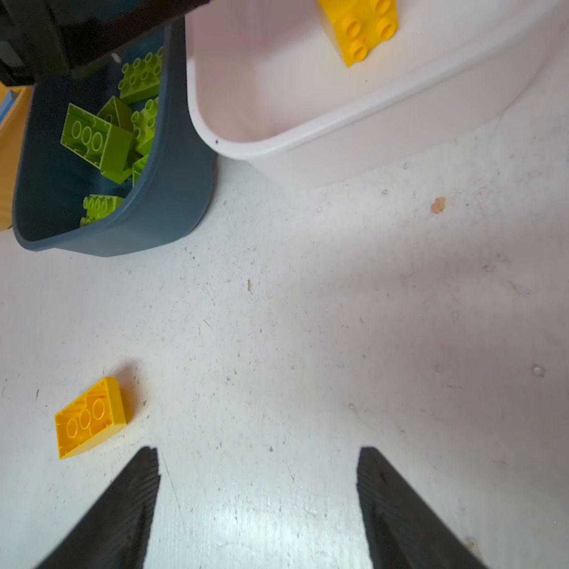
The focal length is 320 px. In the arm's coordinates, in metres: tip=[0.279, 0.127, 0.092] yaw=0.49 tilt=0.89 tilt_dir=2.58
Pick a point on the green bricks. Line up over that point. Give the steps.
Green bricks: pixel (96, 138)
Going straight down, the gripper lands at: (331, 428)
Gap right in the picture ≈ -0.154 m
Gap up in the picture ≈ 0.190 m
Picture right, in the arm's axes = (cos(yaw), sin(yaw)) = (cos(0.49), sin(0.49)) = (0.882, 0.471)
Picture up, in the arm's axes = (-sin(yaw), cos(yaw)) = (-0.471, 0.882)
Move = gap right × picture right + gap up × picture up = -0.154 × (0.882, 0.471) + 0.190 × (-0.471, 0.882) = (-0.225, 0.095) m
Goal = tip + move = (0.279, 0.127) + (-0.225, 0.095) = (0.054, 0.222) m
Distance to move = √((-0.225)² + 0.095²) = 0.244 m
Lined up already (within 0.02 m)? 0.244 ≥ 0.02, so no
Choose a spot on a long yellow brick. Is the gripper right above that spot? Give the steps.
Long yellow brick: pixel (89, 416)
Going straight down, the gripper lands at: (331, 428)
Gap right in the picture ≈ -0.168 m
Gap up in the picture ≈ -0.001 m
Picture right, in the arm's axes = (cos(yaw), sin(yaw)) = (cos(0.49), sin(0.49)) = (0.882, 0.471)
Picture up, in the arm's axes = (-sin(yaw), cos(yaw)) = (-0.471, 0.882)
Move = gap right × picture right + gap up × picture up = -0.168 × (0.882, 0.471) + (-0.001) × (-0.471, 0.882) = (-0.148, -0.080) m
Goal = tip + move = (0.279, 0.127) + (-0.148, -0.080) = (0.131, 0.047) m
Distance to move = √((-0.148)² + (-0.080)²) = 0.168 m
Lined up (within 0.02 m)? 0.168 ≥ 0.02, so no
